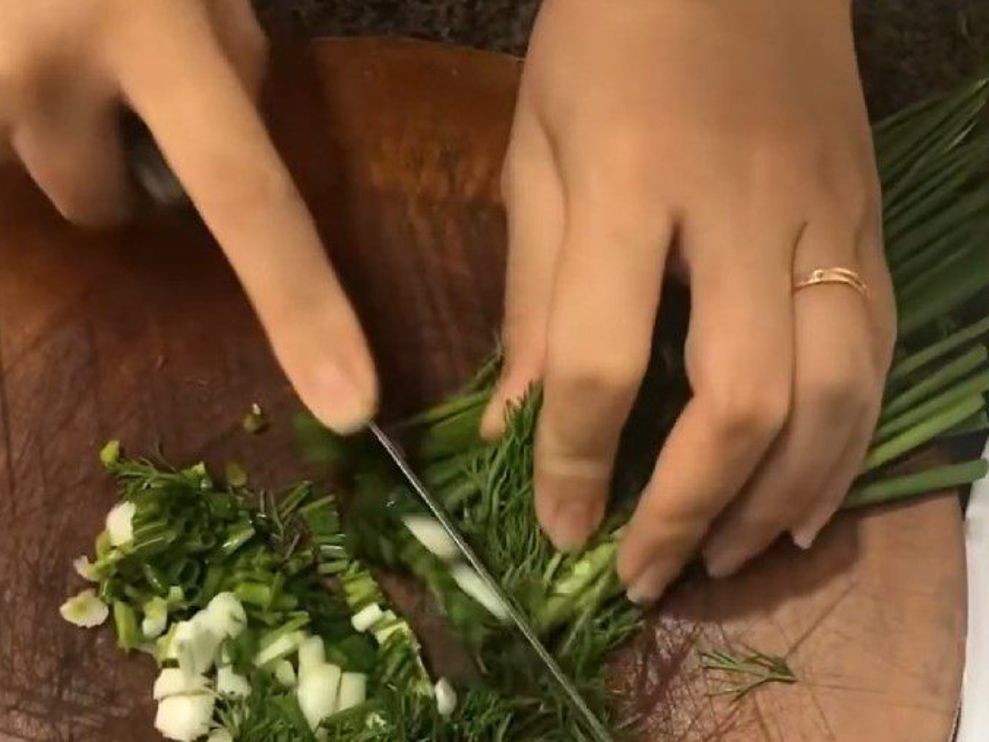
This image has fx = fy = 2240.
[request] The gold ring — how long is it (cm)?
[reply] 1.6 cm.
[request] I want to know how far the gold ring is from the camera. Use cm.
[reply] 50.0 cm.
